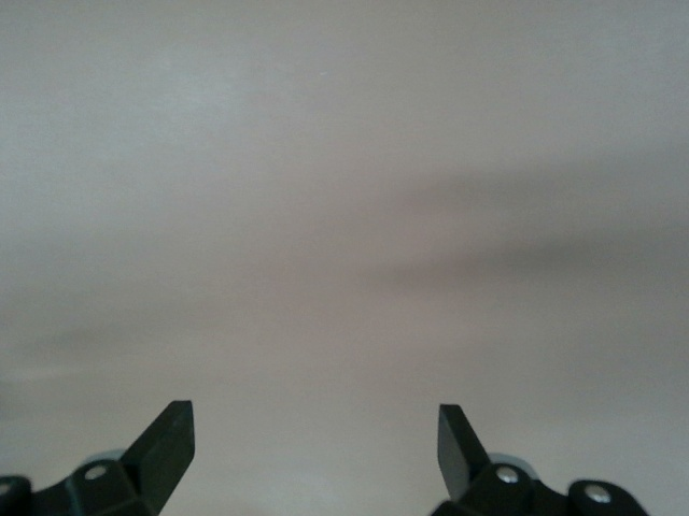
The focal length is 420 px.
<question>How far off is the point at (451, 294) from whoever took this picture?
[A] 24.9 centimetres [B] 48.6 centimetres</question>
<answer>B</answer>
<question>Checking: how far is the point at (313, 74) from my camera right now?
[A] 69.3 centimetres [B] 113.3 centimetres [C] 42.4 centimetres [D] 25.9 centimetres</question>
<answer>C</answer>
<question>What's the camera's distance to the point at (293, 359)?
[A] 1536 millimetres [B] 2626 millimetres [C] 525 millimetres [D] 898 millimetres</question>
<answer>C</answer>
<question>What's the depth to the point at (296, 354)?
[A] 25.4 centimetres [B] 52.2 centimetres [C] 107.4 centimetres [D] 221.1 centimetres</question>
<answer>B</answer>
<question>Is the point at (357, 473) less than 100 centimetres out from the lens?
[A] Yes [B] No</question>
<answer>A</answer>
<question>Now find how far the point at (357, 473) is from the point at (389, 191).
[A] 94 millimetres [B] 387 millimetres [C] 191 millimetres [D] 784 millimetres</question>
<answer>B</answer>
